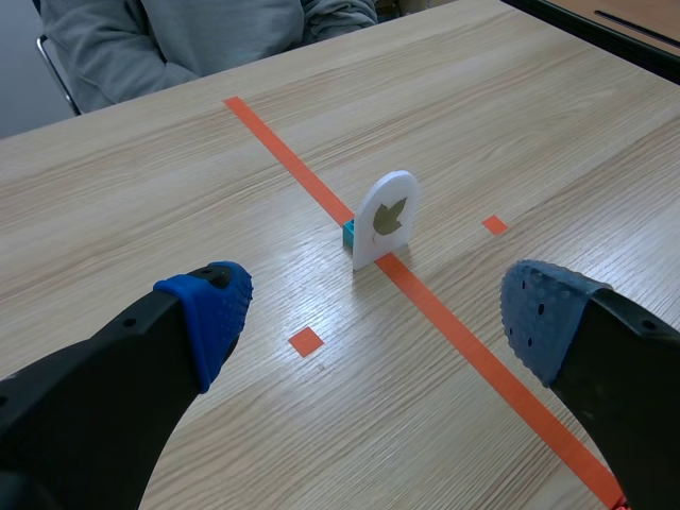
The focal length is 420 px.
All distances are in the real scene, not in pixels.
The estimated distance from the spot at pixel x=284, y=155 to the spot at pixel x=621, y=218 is 13.8 in.
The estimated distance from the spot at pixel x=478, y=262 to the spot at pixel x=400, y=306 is 3.5 in.
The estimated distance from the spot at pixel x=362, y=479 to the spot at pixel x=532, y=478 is 4.5 in.
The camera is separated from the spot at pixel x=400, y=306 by 13.7 in.
